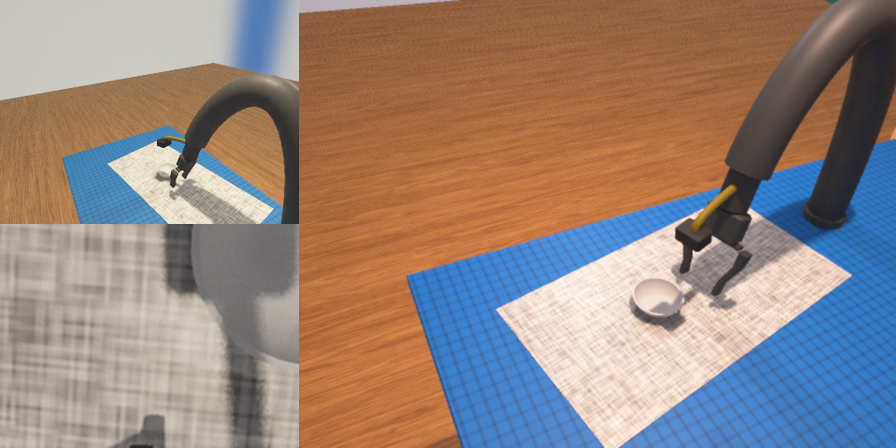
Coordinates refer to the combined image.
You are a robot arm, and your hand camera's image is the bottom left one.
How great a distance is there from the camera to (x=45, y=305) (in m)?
0.175

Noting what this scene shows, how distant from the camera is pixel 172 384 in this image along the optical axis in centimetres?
16.8

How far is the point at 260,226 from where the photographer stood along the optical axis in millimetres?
150

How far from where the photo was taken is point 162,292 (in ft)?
0.541

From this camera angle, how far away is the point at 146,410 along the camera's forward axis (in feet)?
0.564

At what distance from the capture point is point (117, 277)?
16.8 centimetres

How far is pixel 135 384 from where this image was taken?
0.172 m

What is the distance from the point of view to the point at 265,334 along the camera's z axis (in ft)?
0.477
